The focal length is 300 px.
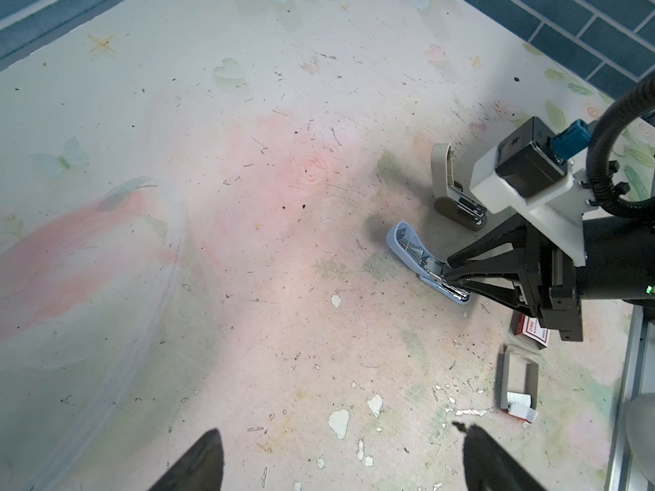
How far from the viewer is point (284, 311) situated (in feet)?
0.902

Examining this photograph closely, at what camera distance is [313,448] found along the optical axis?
0.771 feet

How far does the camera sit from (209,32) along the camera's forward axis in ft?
1.305

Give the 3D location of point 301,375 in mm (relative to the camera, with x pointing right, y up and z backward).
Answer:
(-22, -108, -256)

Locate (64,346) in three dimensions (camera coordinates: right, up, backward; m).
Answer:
(-0.208, -0.075, -0.241)

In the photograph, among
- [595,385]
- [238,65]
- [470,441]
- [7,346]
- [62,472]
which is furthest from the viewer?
[238,65]

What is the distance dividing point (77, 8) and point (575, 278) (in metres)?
0.578

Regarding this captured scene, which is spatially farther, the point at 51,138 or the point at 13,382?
the point at 51,138

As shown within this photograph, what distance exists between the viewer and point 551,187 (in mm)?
172

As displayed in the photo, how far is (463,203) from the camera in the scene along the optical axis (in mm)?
326

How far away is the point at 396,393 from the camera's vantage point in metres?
0.260

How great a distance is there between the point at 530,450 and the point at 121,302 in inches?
15.35

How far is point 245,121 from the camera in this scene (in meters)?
0.353

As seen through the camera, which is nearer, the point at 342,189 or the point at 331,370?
the point at 331,370

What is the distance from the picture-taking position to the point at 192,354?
25.1 centimetres

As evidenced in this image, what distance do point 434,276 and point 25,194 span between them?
388 mm

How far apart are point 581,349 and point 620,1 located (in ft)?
1.664

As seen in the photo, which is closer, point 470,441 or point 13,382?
point 470,441

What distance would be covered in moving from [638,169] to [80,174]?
28.00 inches

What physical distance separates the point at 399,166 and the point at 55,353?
364 millimetres

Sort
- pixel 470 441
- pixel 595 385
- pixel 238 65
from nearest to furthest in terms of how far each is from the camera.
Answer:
1. pixel 470 441
2. pixel 595 385
3. pixel 238 65

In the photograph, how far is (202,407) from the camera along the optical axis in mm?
236

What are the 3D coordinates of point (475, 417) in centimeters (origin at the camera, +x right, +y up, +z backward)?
(13.9, -15.2, -26.2)
